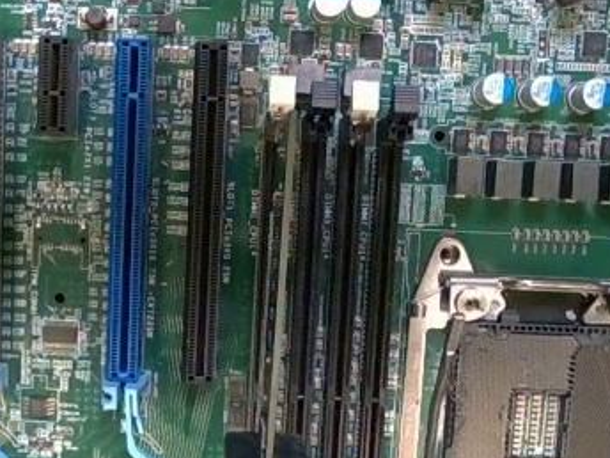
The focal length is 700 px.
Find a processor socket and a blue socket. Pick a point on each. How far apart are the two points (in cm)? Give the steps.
Processor socket: pixel (545, 410), depth: about 19.4 cm
Blue socket: pixel (130, 215), depth: about 18.6 cm
Offset in the image plane: about 12.7 cm
Depth offset = 19.4 - 18.6 = 0.8 cm
Total distance = sqrt(offset in the image plane^2 + depth offset^2) = sqrt(12.7^2 + 0.8^2) = 12.7 cm
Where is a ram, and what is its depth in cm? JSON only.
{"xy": [272, 284], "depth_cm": 19.1}
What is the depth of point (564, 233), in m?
0.191
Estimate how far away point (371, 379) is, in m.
0.191
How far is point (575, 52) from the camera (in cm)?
18.7
